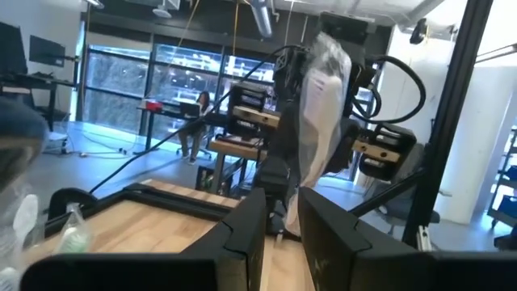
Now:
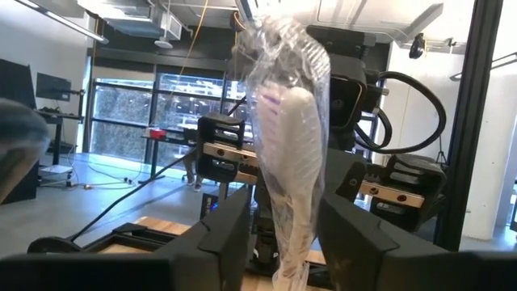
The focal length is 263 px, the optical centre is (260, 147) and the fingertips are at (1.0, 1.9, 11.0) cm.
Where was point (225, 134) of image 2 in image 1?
[251, 100]
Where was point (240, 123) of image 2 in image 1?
[263, 92]
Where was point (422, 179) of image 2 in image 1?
[400, 141]
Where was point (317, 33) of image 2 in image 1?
[328, 19]
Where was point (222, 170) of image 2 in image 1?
[245, 129]
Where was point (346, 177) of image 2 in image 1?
[344, 135]
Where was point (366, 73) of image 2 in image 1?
[365, 57]
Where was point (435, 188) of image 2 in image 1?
[409, 148]
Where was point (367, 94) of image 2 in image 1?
[365, 75]
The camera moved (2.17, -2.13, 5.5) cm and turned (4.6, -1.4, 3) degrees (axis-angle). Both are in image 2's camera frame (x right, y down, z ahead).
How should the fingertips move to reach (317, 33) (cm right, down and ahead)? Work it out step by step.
Same point in image 1: (328, 19)
Lens distortion: small
Without the rotation = (328, 19) rotated by (-4.6, 1.4, -3) degrees = (326, 40)
Disparity in x = 326 - 317 = 9 px, too small to triangulate
Estimated depth ≈ 23.0 cm
Right of the camera = (x - centre x) * depth / focal length = (317 - 260) * 23.0 / 263 = 5.0 cm
Down from the camera = (y - centre y) * depth / focal length = (33 - 147) * 23.0 / 263 = -10.0 cm
From the fingertips = (right, down, depth) - fingertips = (5.0, -10.0, 23.0) - (1.0, 1.9, 11.0) = (4.0, -11.9, 12.0) cm
Would closing now pinch that exact spot? no
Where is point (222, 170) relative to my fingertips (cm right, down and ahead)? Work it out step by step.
Same point in image 1: (245, 129)
Lens distortion: small
Without the rotation = (245, 129) rotated by (-4.6, 1.4, -3) degrees = (251, 151)
Disparity in x = 251 - 222 = 29 px
Pixels from centre = 251 - 260 = -9 px
Depth = (focal length * move right - pixels from centre * move ahead) / disparity = (263 * 2.17 - (-9) * 5.5) / 29 = (570.71 - (-49.5)) / 29 = 620.21 / 29 = 21.4 cm
Right of the camera = (x - centre x) * depth / focal length = (222 - 260) * 21.4 / 263 = -3.1 cm
Down from the camera = (y - centre y) * depth / focal length = (170 - 147) * 21.4 / 263 = 1.9 cm
From the fingertips = (right, down, depth) - fingertips = (-3.1, 1.9, 21.4) - (1.0, 1.9, 11.0) = (-4.1, 0.0, 10.4) cm
Would closing now pinch that exact spot? no
